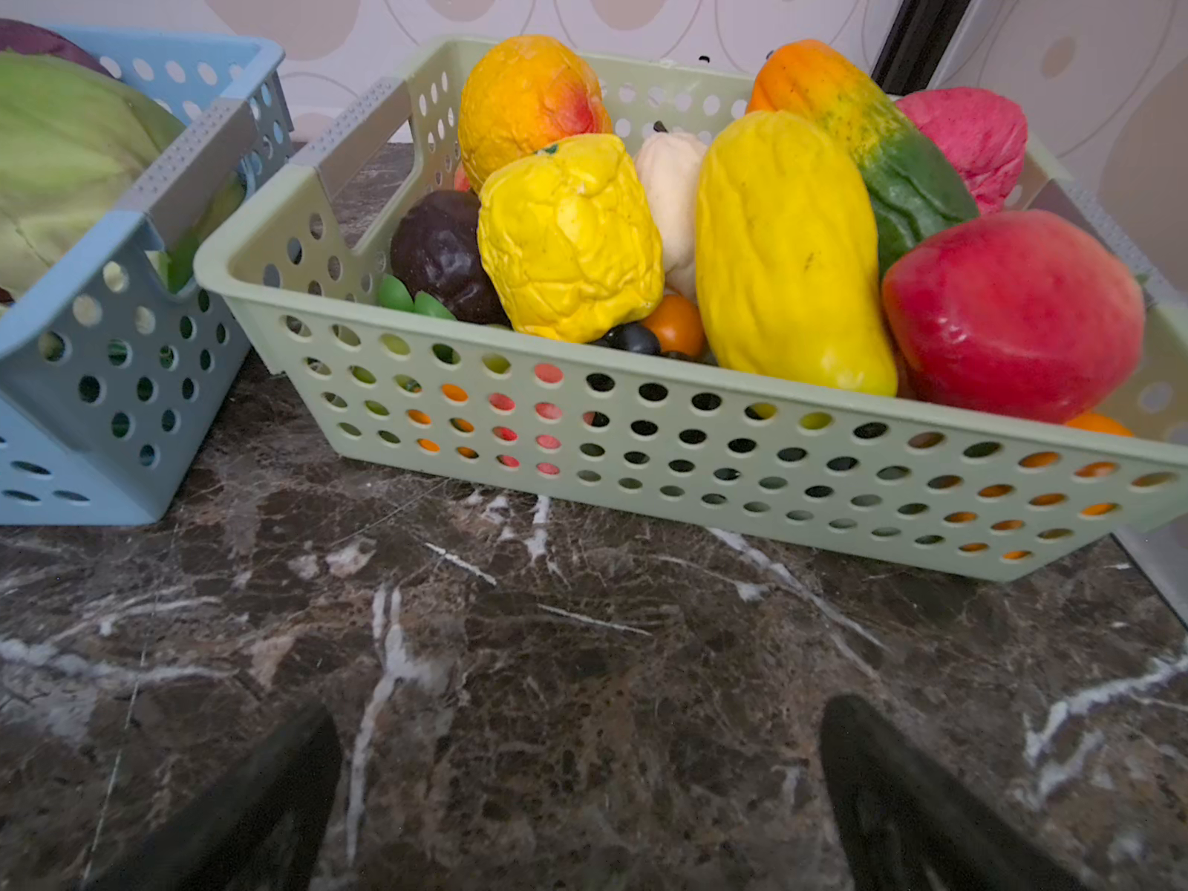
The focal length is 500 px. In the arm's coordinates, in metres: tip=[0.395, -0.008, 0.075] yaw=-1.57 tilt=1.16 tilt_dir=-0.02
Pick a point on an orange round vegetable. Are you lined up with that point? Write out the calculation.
Orange round vegetable: at (674, 320)
Spot straight below the gripper: (565, 781)
Offset right in the picture ≈ 0.043 m
Offset up in the picture ≈ 0.155 m
Picture right, in the arm's axes = (cos(yaw), sin(yaw)) = (cos(-1.57), sin(-1.57)) = (0.001, -1.000)
Picture up, in the arm's axes = (-sin(yaw), cos(yaw)) = (1.000, 0.001)
Move = offset right × picture right + offset up × picture up = 0.043 × (0.001, -1.000) + 0.155 × (1.000, 0.001) = (0.155, -0.043) m
Target = tip + move = (0.395, -0.008) + (0.155, -0.043) = (0.550, -0.051) m
Distance to move = √(0.155² + (-0.043)²) = 0.161 m
Lined up (within 0.02 m)? 0.161 ≥ 0.02, so no
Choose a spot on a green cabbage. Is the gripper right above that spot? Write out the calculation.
Green cabbage: at (36, 137)
Spot straight below the gripper: (565, 781)
Offset right in the picture ≈ -0.178 m
Offset up in the picture ≈ 0.154 m
Picture right, in the arm's axes = (cos(yaw), sin(yaw)) = (cos(-1.57), sin(-1.57)) = (0.001, -1.000)
Picture up, in the arm's axes = (-sin(yaw), cos(yaw)) = (1.000, 0.001)
Move = offset right × picture right + offset up × picture up = -0.178 × (0.001, -1.000) + 0.154 × (1.000, 0.001) = (0.154, 0.178) m
Target = tip + move = (0.395, -0.008) + (0.154, 0.178) = (0.549, 0.170) m
Distance to move = √(0.154² + 0.178²) = 0.235 m
Lined up (within 0.02 m)? 0.235 ≥ 0.02, so no
